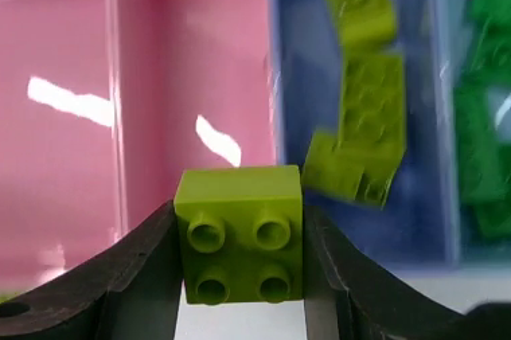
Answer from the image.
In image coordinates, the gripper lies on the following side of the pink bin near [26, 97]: right.
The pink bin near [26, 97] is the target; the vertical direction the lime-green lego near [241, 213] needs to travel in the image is up.
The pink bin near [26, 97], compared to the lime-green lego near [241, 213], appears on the left side in the image.
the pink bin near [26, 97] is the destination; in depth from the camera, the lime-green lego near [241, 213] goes farther
